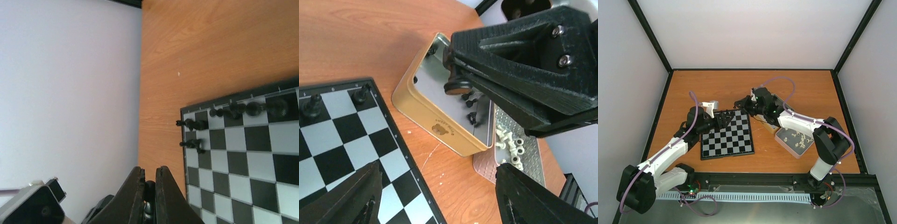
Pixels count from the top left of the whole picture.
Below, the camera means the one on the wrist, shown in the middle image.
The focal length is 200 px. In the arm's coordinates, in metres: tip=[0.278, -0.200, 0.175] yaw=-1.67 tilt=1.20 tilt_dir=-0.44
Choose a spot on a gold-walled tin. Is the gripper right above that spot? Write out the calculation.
Gold-walled tin: pixel (427, 119)
Spot straight below the gripper: (334, 212)
Gap right in the picture ≈ 0.091 m
Gap up in the picture ≈ 0.136 m
Picture right, in the arm's axes = (cos(yaw), sin(yaw)) = (cos(-1.67), sin(-1.67)) = (-0.099, -0.995)
Picture up, in the arm's axes = (-sin(yaw), cos(yaw)) = (0.995, -0.099)
Move = gap right × picture right + gap up × picture up = 0.091 × (-0.099, -0.995) + 0.136 × (0.995, -0.099) = (0.126, -0.104) m
New position = tip + move = (0.278, -0.200) + (0.126, -0.104) = (0.404, -0.304) m
Length of the move = √(0.126² + (-0.104)²) = 0.163 m
Lined up (within 0.02 m)? 0.163 ≥ 0.02, so no
